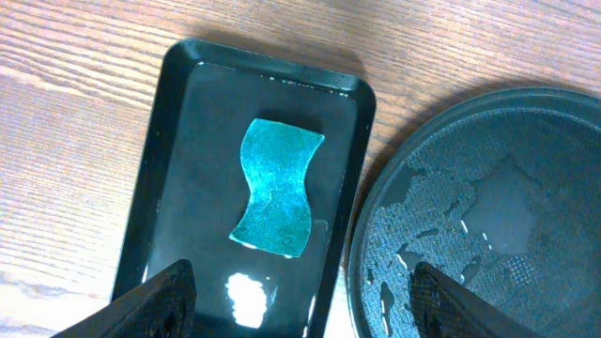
| true distance point 223,18 to point 487,54 | 0.270 m. |
| 3D dist point 533,75 to point 421,177 | 0.159 m. |
| point 421,177 observed depth | 0.306 m. |
| point 487,54 or point 478,314 farther away | Point 487,54. |
| sensor-to-point 223,18 distance | 0.301 m. |
| viewer distance to point 303,192 | 0.279 m. |
